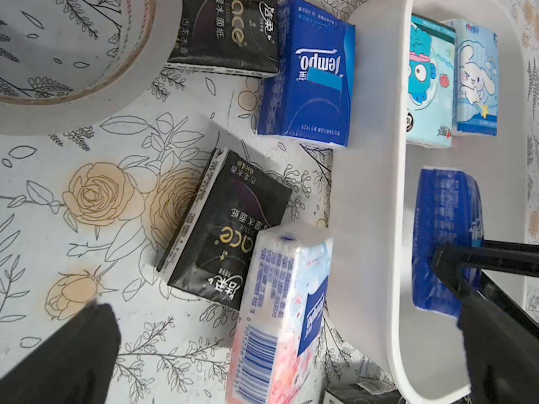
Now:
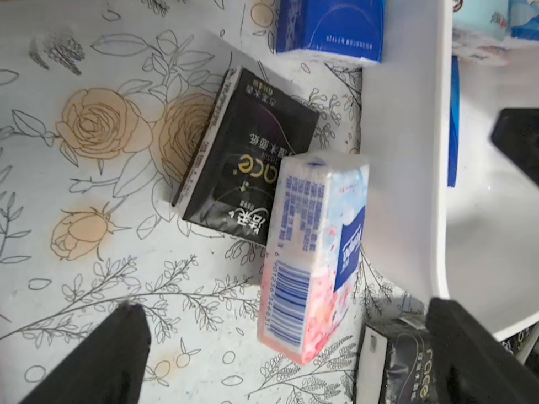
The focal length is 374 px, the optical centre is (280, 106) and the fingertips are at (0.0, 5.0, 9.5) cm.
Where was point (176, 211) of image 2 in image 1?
[160, 276]
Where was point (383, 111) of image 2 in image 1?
[348, 192]
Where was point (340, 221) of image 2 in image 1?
[306, 290]
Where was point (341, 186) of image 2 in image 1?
[308, 260]
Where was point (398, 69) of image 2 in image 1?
[362, 155]
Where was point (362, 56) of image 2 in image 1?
[331, 141]
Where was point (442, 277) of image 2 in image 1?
[393, 344]
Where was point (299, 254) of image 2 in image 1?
[268, 319]
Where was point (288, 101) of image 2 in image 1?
[265, 179]
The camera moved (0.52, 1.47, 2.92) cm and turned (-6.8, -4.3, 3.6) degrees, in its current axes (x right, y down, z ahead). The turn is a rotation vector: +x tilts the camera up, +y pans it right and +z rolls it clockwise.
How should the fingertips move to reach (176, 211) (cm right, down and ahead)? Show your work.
Same point in image 1: (160, 276)
Lens distortion: small
Corrected for the turn = (160, 276) rotated by (6.8, 4.3, -3.6) degrees = (204, 228)
Shift in x = 204 − 176 = 28 px
Pixels from centre = 204 − 280 = -76 px
Depth = (focal length × move right − pixels from centre × move ahead) ÷ shift = (374 × 0.52 − (-76) × 2.92) ÷ 28 = (194.48 − (-221.92)) ÷ 28 = 416.4 ÷ 28 = 14.9 cm
Right of the camera ≈ -4.2 cm
Down from the camera ≈ 3.9 cm
Offset = (right, down, depth) − fingertips = (-4.2, 3.9, 14.9) − (0.0, 5.0, 9.5) = (-4.2, -1.1, 5.4) cm
Is that point where the fingertips would close? no
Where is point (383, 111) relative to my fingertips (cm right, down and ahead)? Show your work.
Same point in image 1: (348, 192)
Lens distortion: small, but non-square pixels can throw off triangulation
Depth by eye ≈ 20.0 cm
Right of the camera = (x − centre x) × depth ÷ focal length = (383 − 280) × 20.0 ÷ 374 = 5.5 cm
Down from the camera = (y − centre y) × depth ÷ focal length = (111 − 106) × 20.0 ÷ 374 = 0.3 cm
Offset = (right, down, depth) − fingertips = (5.5, 0.3, 20.0) − (0.0, 5.0, 9.5) = (5.5, -4.7, 10.5) cm
Is that point where the fingertips would close? no
